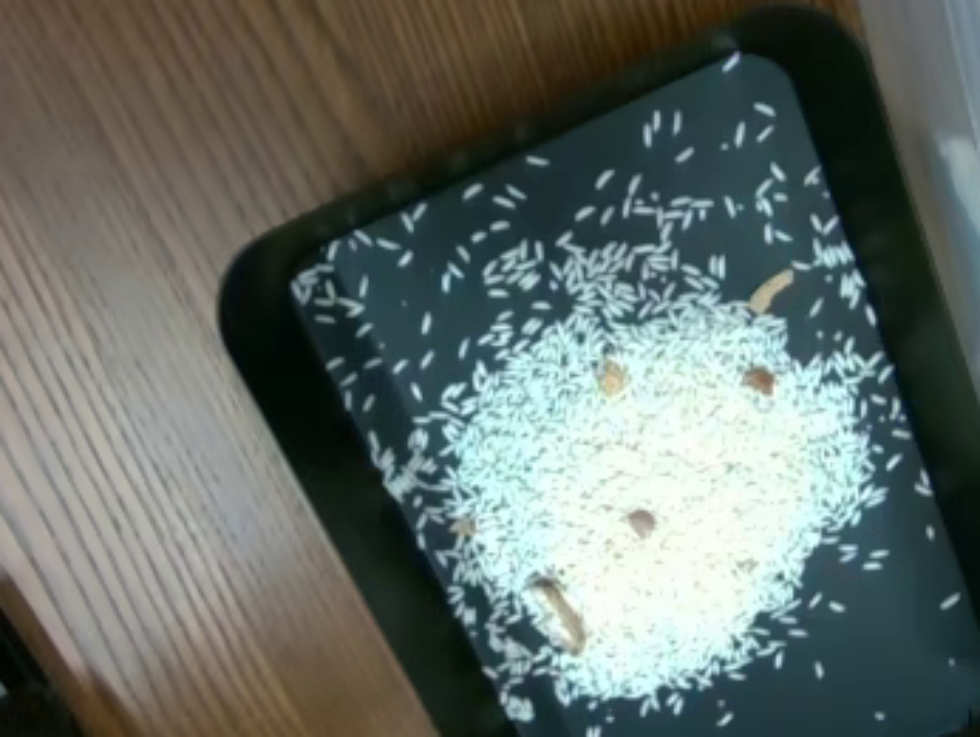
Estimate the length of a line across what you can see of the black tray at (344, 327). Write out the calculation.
Actual span ≈ 20.8 cm
Opposite edges: (390, 639), (966, 379)
Span in the image = √((966 − 390)² + (639 − 379)²) = 632 px
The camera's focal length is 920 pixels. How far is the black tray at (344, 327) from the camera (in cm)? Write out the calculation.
Depth = focal length × actual span / span in the image = 920 × 20.8 / 632 = 30.3 cm
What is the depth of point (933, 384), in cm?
29.0
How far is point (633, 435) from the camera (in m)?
0.302
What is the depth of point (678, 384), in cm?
29.6
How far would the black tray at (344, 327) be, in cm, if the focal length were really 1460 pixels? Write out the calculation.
Depth = focal length × actual span / span in the image = 1460 × 20.8 / 632 = 48.1 cm
